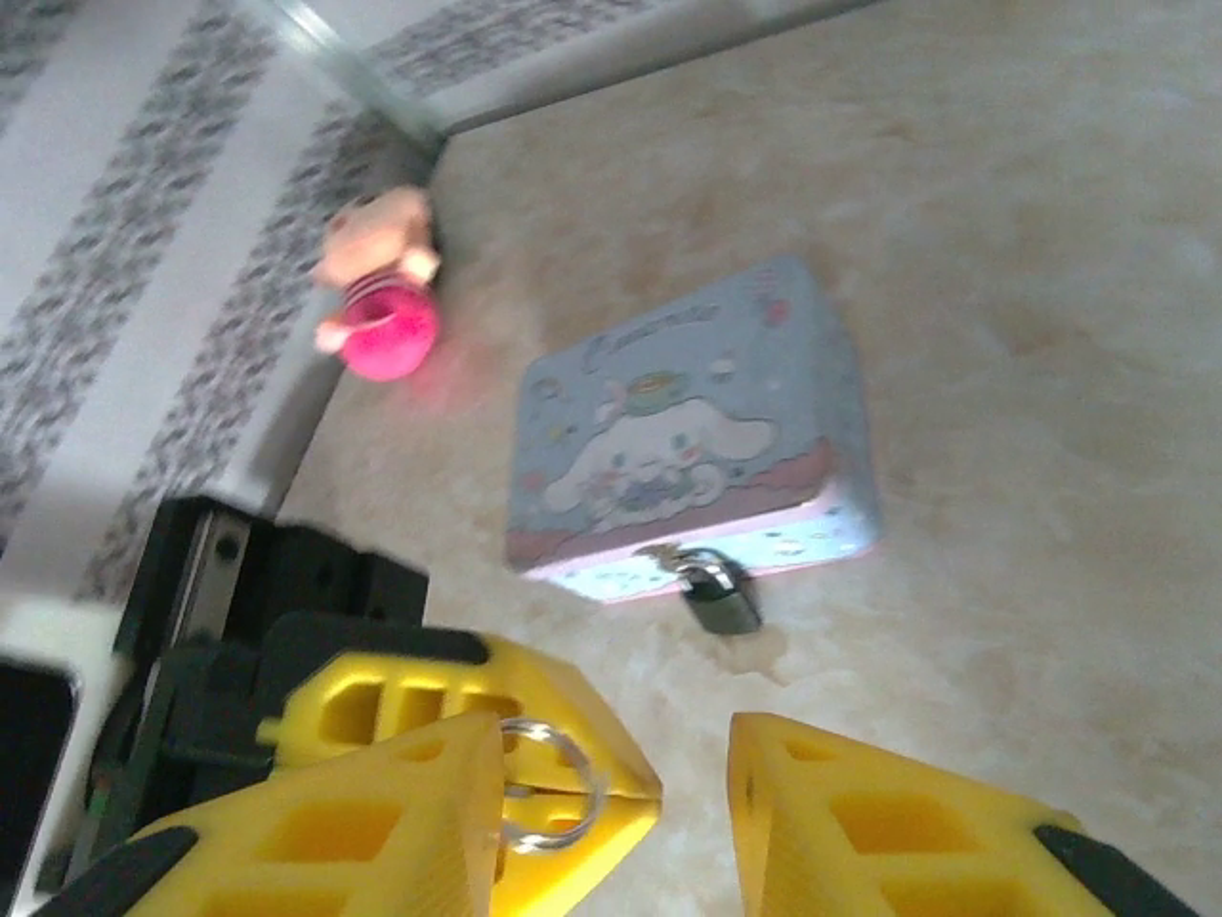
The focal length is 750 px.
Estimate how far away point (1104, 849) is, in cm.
6.1
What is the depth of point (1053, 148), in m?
0.371
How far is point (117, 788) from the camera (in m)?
0.128
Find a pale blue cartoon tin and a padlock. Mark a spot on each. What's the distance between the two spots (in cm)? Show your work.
Pale blue cartoon tin: pixel (688, 423), depth: about 34.4 cm
Padlock: pixel (716, 595), depth: about 35.3 cm
Difference in the image plane: about 8.2 cm
Depth difference = 35.3 - 34.4 = 0.9 cm
Distance = sqrt(difference in the image plane^2 + depth difference^2) = sqrt(8.2^2 + 0.9^2) = 8.2 cm
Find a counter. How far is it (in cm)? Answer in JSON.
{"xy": [1032, 383], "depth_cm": 33.3}
